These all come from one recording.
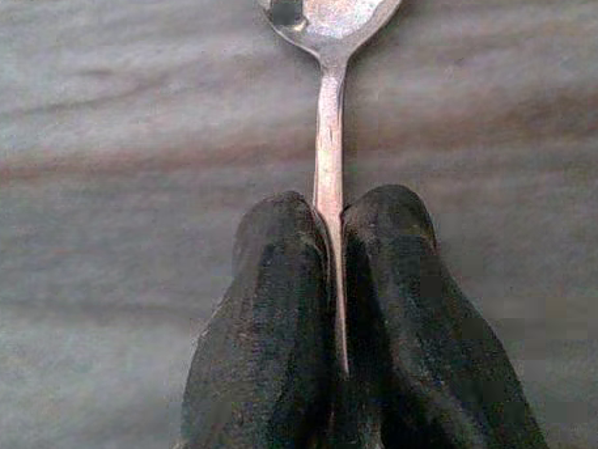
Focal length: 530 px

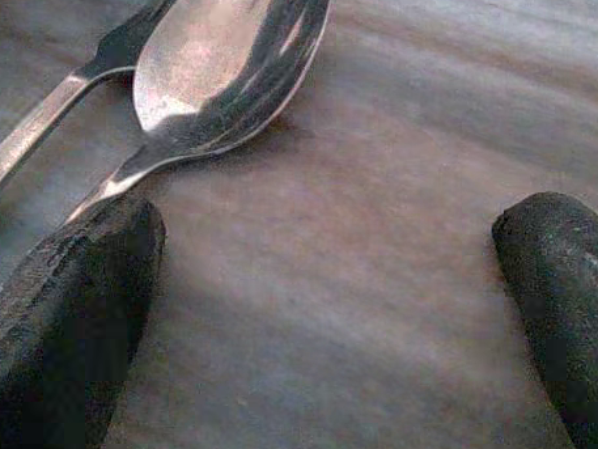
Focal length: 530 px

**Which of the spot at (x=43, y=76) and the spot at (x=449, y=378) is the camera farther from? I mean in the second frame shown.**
The spot at (x=43, y=76)

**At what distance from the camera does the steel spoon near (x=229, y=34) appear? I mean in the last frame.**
~110 mm

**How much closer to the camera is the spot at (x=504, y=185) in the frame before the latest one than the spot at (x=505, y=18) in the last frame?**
44 mm

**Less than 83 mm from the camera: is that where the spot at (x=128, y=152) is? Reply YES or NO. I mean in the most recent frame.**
NO

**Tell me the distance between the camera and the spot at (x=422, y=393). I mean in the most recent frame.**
~93 mm

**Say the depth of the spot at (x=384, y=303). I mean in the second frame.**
~101 mm

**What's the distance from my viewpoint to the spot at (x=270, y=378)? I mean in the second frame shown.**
~95 mm

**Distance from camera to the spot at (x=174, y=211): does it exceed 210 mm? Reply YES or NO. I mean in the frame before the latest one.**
NO

